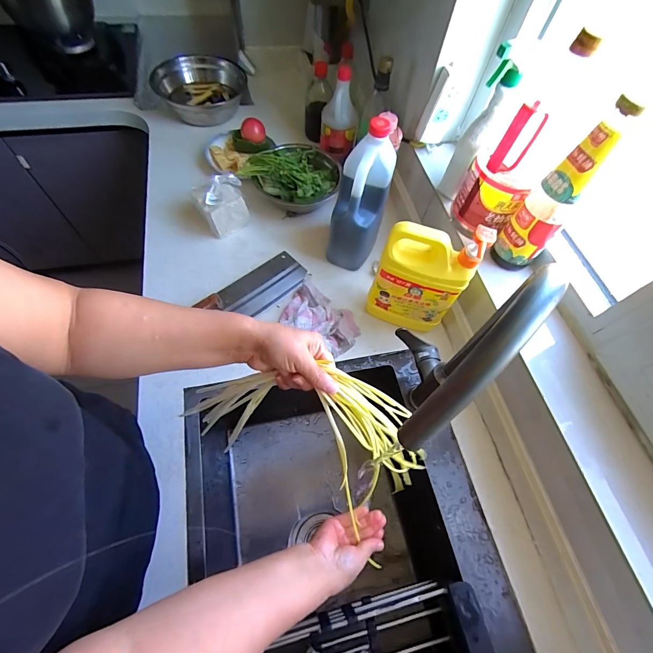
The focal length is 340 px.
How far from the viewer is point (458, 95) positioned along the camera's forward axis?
25.90 inches

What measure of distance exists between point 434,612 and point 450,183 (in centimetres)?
74.0

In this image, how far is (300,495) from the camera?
720 mm

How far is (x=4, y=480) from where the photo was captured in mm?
205

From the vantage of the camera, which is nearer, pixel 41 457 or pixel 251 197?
pixel 41 457

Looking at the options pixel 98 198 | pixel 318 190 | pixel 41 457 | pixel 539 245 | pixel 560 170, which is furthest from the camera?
pixel 98 198

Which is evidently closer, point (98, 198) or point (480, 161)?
point (480, 161)

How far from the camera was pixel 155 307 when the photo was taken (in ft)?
1.185

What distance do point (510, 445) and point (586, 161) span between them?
0.441m

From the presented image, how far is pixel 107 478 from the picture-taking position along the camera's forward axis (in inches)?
13.39

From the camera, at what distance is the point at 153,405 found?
571 millimetres

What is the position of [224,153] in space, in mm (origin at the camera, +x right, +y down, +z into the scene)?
(-265, -451, 881)

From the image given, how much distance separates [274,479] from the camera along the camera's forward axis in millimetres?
728

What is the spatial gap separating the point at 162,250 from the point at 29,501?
0.639 meters

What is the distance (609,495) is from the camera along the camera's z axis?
428 mm

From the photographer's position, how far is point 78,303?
33.2cm

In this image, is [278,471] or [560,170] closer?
[560,170]

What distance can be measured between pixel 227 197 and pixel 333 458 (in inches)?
23.79

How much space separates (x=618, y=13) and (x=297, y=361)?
2.571 ft

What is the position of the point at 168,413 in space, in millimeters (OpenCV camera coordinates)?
(-268, 147, 572)

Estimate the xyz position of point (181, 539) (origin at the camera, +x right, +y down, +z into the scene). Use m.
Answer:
(-0.215, 0.316, 0.501)

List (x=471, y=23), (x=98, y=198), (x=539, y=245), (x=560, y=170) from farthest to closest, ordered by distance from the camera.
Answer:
(x=98, y=198)
(x=471, y=23)
(x=539, y=245)
(x=560, y=170)

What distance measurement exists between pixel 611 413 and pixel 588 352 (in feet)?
0.305
